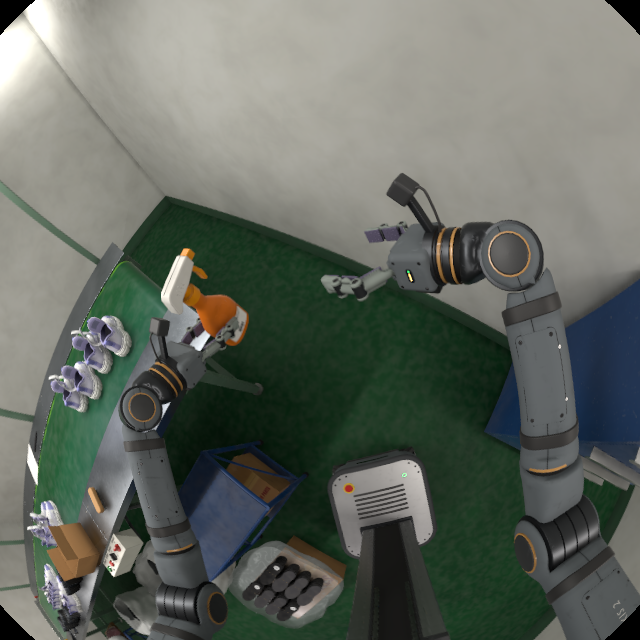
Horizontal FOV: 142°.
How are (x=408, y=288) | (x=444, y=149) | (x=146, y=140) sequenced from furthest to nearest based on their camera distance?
1. (x=146, y=140)
2. (x=444, y=149)
3. (x=408, y=288)

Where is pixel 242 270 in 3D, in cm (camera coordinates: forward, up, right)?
(167.7, 33.6, -52.6)

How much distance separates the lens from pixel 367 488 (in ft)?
2.889

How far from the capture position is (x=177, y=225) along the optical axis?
2.049 m

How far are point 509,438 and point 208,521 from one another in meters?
1.282

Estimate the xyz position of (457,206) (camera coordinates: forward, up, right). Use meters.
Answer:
(0.671, 0.353, 0.427)

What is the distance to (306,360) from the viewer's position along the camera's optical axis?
1377 millimetres

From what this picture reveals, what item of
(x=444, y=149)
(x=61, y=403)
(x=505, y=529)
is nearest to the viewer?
(x=444, y=149)

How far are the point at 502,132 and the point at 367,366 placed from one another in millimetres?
1158

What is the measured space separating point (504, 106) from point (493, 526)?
1.732m

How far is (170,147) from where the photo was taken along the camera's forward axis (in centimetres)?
119.8

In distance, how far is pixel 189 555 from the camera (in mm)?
218

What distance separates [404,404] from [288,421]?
1.982 ft

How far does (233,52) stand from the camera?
465 mm

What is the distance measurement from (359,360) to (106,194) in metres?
2.516

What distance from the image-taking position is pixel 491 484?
0.939 meters

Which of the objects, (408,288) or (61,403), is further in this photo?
(61,403)

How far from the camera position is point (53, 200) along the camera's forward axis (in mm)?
1121

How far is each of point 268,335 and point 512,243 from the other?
1389mm

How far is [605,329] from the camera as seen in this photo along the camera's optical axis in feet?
1.453

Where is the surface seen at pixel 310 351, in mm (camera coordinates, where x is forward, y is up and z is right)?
(1390, -170, -51)

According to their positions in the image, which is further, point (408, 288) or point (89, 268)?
point (89, 268)

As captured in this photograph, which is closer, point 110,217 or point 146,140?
point 146,140
